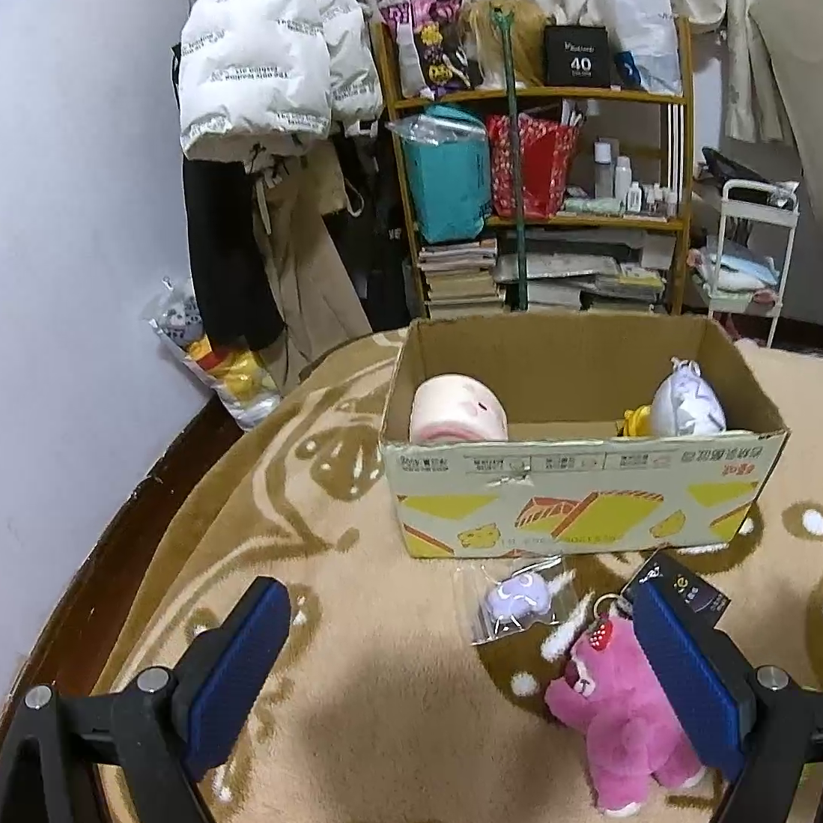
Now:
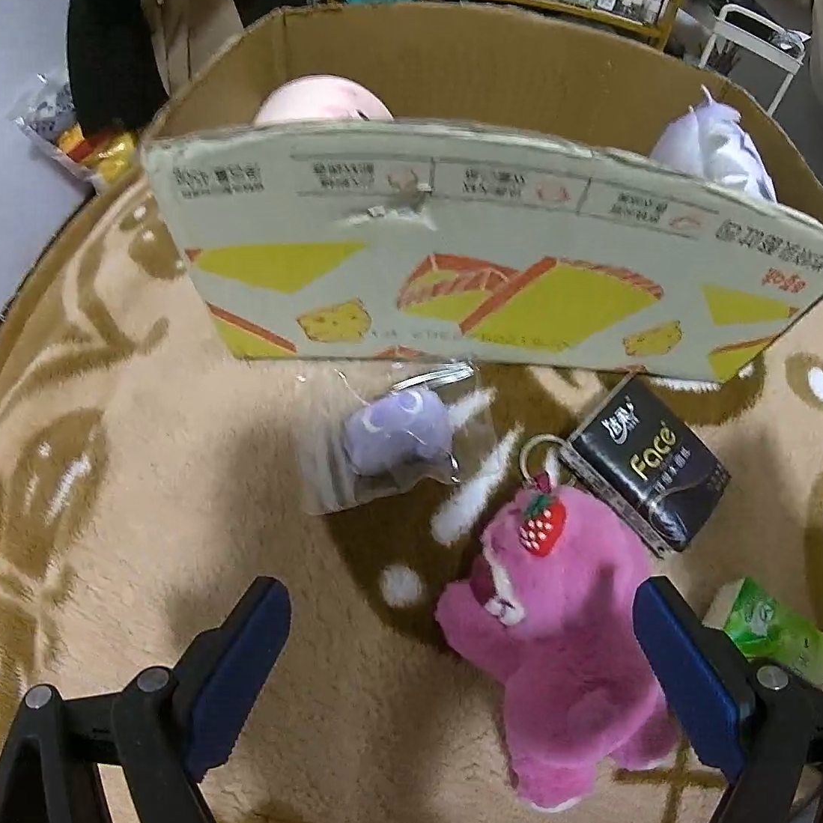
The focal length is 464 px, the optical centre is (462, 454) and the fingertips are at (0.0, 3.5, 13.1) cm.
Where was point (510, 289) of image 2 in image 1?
[576, 511]
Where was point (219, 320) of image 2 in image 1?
[409, 535]
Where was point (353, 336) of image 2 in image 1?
[489, 544]
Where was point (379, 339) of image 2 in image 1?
[505, 545]
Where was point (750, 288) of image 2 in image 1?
[718, 480]
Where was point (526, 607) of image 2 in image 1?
[596, 681]
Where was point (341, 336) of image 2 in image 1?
[482, 544]
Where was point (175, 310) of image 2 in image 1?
[359, 523]
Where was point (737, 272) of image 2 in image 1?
[703, 474]
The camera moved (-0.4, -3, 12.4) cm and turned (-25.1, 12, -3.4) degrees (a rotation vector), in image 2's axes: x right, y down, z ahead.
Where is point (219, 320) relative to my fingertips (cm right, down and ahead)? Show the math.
Match in image 1: (409, 535)
Lens distortion: too large to triangulate
Estimated depth ≈ 15.3 cm
Right of the camera ≈ -9.2 cm
Down from the camera ≈ -5.1 cm
From the fingertips = (right, down, depth) - fingertips = (-9.2, -5.1, 15.3) - (0.0, 3.5, 13.1) = (-9.2, -8.6, 2.2) cm
Would closing now pinch that exact spot? no
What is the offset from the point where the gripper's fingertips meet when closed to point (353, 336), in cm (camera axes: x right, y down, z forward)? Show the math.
Match in image 1: (489, 544)
Lens distortion: too large to triangulate
Estimated depth ≈ 17.0 cm
Right of the camera ≈ -4.2 cm
Down from the camera ≈ -4.5 cm
From the fingertips = (right, down, depth) - fingertips = (-4.2, -4.5, 17.0) - (0.0, 3.5, 13.1) = (-4.2, -8.0, 3.9) cm
Would closing now pinch that exact spot? no
